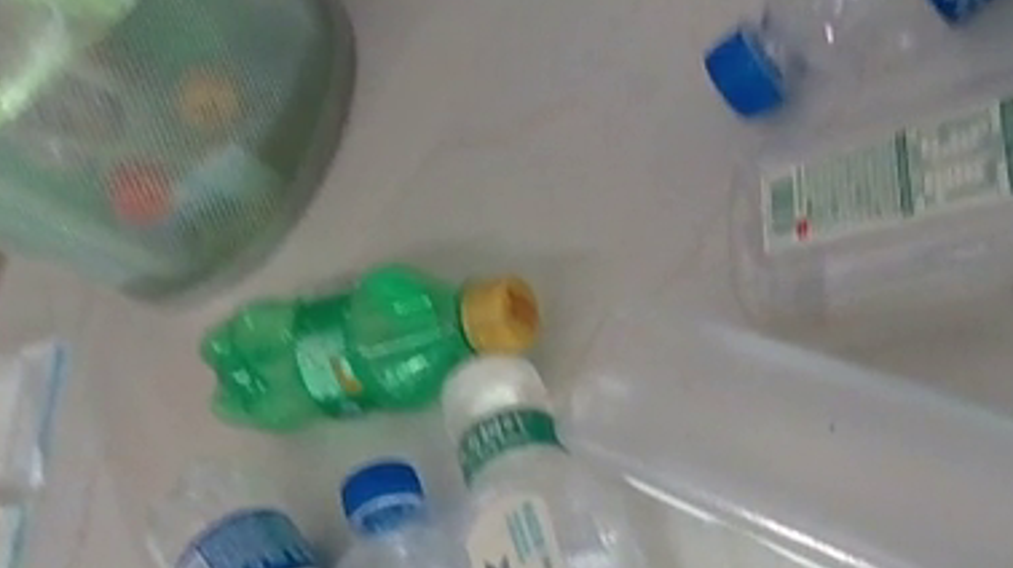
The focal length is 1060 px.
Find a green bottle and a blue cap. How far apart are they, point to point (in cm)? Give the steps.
Green bottle: at (373, 346), depth ≈ 41.3 cm
Blue cap: at (743, 71), depth ≈ 36.9 cm
Gap in the image plane ≈ 16.2 cm
Depth gap = 41.3 - 36.9 = 4.4 cm
Total distance = √(gap in the image plane² + depth gap²) = √(16.2² + 4.4²) = 16.8 cm
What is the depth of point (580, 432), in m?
0.34
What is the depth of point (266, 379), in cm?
45.2
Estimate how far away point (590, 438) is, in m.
0.34
